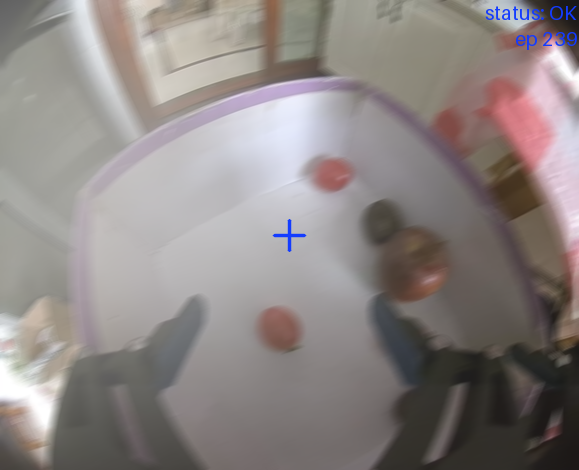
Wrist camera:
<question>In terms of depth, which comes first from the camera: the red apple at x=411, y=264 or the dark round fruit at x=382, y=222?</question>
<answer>red apple</answer>
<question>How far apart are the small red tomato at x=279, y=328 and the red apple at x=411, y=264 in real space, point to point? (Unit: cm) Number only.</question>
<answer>11.4</answer>
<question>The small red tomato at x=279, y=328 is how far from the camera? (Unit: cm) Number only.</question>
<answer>16.0</answer>
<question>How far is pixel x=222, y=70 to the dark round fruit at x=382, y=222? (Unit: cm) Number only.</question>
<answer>155.9</answer>
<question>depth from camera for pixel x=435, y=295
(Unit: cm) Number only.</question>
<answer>19.3</answer>
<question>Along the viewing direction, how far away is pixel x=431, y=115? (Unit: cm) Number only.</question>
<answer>63.9</answer>
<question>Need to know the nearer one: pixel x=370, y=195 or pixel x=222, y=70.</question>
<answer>pixel x=370, y=195</answer>
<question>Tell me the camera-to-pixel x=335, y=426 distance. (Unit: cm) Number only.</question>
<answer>14.3</answer>
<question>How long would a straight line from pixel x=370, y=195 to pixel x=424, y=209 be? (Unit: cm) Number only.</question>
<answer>6.8</answer>
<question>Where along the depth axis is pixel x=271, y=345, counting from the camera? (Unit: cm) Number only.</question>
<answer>16.0</answer>
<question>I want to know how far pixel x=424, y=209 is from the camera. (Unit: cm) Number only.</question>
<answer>17.6</answer>
